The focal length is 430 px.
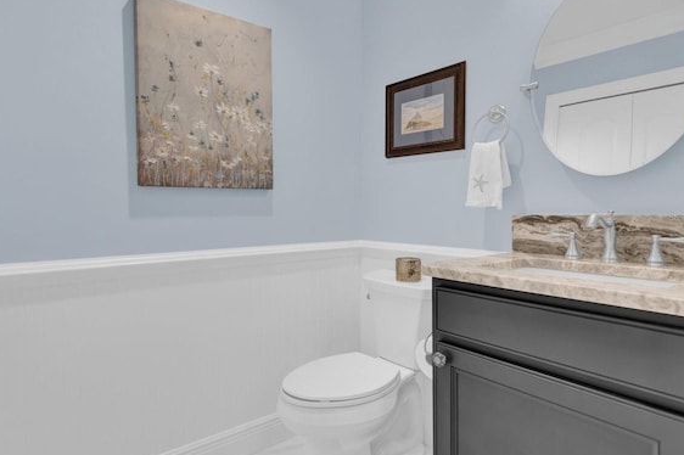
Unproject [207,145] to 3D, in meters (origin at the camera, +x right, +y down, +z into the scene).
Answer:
(-0.56, -0.34, 1.76)

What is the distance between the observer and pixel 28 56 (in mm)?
1364

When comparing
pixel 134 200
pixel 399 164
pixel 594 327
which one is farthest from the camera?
pixel 399 164

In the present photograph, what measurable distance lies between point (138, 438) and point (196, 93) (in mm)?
1381

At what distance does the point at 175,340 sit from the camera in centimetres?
172

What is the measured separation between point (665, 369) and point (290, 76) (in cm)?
178

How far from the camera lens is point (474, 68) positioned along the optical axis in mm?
1807

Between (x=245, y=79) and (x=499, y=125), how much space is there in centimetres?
109

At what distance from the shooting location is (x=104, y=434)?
1.55 m

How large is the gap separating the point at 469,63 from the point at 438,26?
265 mm

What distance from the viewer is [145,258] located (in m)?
1.64

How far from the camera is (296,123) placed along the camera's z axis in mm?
2087

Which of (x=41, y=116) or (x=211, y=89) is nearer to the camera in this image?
(x=41, y=116)

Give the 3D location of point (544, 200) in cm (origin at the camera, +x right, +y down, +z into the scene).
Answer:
(74, -10, 160)

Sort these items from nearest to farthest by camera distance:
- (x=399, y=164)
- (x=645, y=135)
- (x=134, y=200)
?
(x=645, y=135) → (x=134, y=200) → (x=399, y=164)

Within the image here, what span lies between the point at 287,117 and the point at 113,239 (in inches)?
37.7

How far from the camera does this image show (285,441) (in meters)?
2.06

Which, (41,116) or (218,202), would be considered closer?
(41,116)

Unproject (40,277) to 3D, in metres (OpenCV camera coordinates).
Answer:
(-1.01, 0.17, 1.40)

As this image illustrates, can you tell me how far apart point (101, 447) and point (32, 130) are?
1150mm

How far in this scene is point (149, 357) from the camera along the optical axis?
65.3 inches

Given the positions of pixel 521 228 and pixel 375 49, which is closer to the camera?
pixel 521 228

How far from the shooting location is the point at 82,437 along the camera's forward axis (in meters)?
1.50
